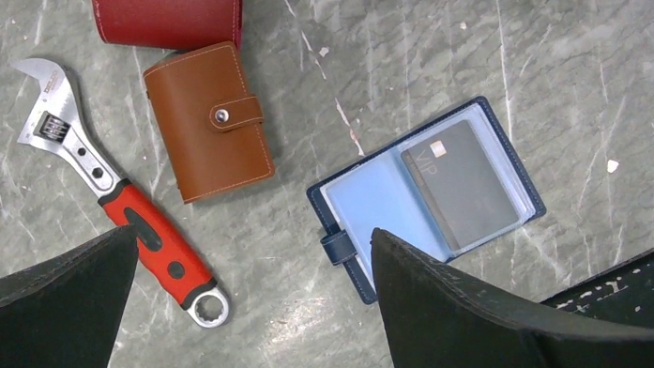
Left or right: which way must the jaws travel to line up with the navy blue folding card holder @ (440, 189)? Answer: Right
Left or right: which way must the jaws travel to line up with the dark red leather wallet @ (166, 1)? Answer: Left
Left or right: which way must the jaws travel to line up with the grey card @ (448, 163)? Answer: Right
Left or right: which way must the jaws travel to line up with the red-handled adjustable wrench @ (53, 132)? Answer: Left
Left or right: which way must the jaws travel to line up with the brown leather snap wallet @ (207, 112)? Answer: Left
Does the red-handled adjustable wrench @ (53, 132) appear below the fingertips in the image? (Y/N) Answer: N
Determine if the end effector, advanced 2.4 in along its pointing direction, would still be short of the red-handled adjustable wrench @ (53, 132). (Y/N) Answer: Y
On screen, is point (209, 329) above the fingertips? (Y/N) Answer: N
